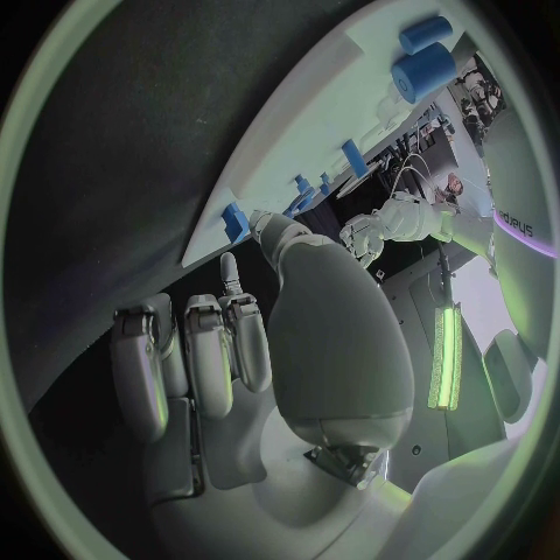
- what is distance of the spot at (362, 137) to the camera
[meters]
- around 0.173 meters
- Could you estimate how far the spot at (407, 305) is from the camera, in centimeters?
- around 185.6 centimeters
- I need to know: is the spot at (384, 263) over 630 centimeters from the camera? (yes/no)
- no
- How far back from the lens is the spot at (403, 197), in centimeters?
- around 32.1 centimeters
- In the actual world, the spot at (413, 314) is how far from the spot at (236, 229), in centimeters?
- around 251.2 centimeters
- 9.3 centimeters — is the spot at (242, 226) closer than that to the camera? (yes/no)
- no
